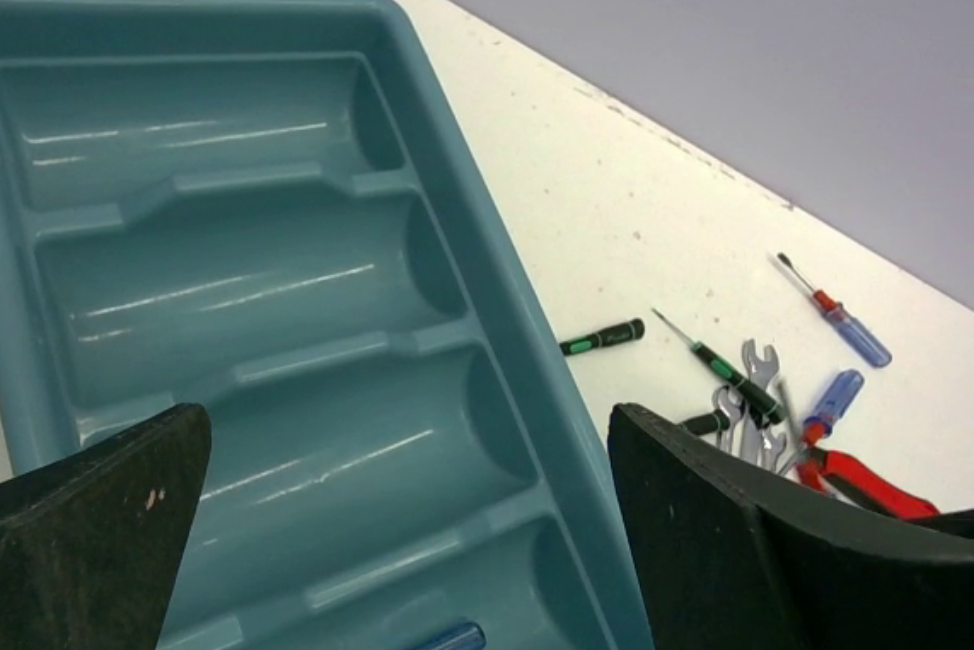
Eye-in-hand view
Could you tell me how far to the left or right the thin black-handled screwdriver @ (623,333) is from the fingers? Give it in millimeters. Return JSON. Count left as positive.
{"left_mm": -163}
Report fingertip-to-teal-blue tray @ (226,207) range. Give it in millimeters. Return JSON.
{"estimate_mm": 294}
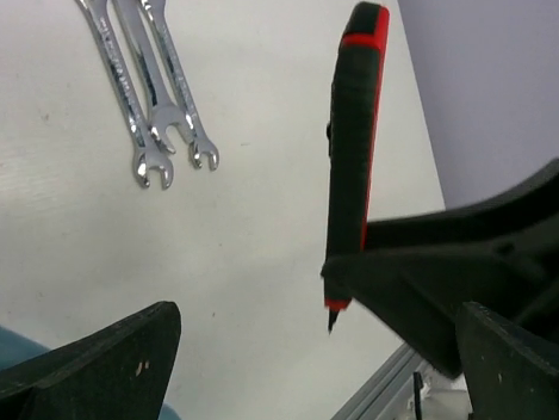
Could you tell me how far to the left or right the red-and-black tool handle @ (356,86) is from the fingers? Give it in millimeters. Return JSON. Use signs: + is left.
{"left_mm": -14}
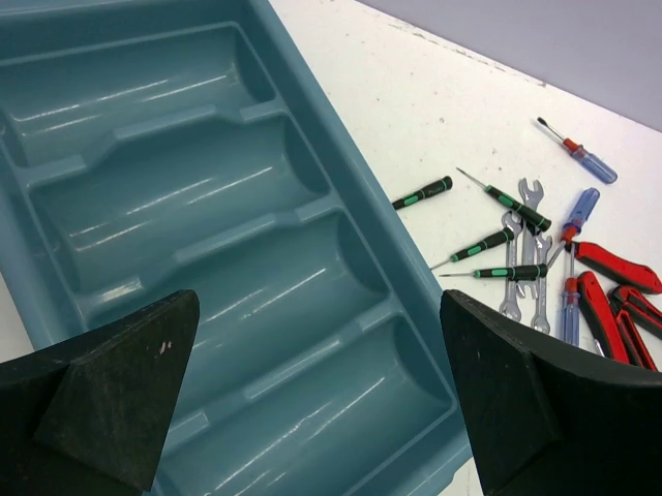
Could you tell me how far to the left or right the green-marked screwdriver @ (520,273) is from the fingers? Give it in millimeters. Return JSON. Count left as positive.
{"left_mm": -239}
